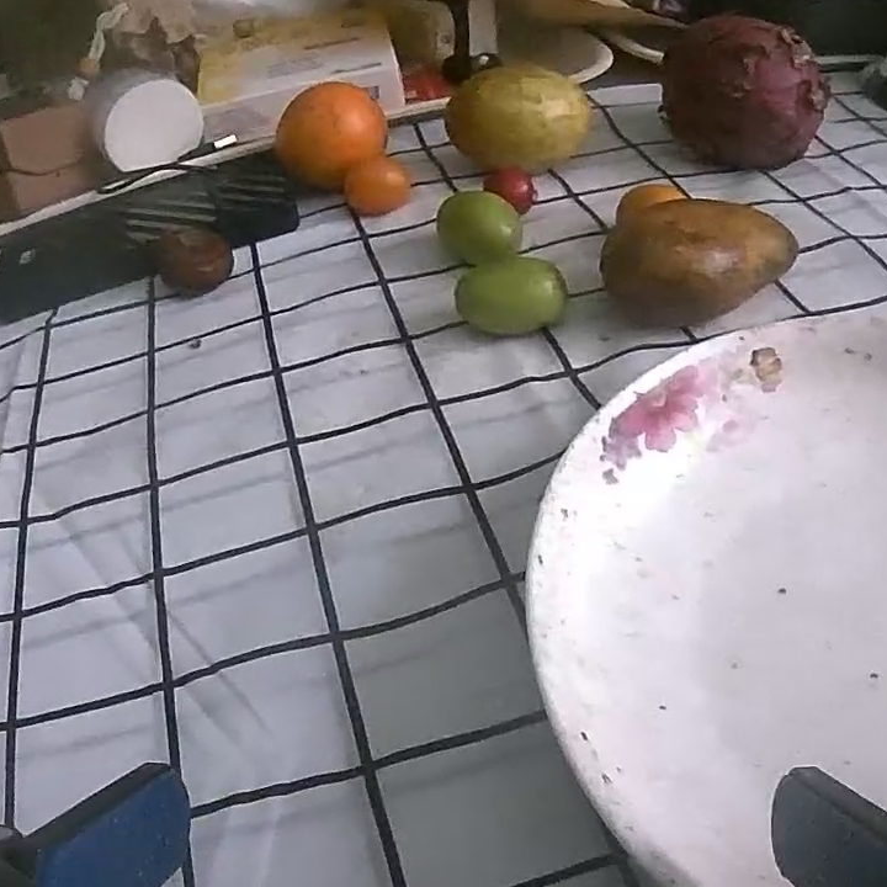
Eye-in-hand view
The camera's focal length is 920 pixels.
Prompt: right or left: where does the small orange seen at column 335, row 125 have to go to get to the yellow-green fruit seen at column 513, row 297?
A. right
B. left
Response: A. right

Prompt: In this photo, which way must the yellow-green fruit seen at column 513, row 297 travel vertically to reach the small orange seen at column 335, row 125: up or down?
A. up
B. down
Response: A. up

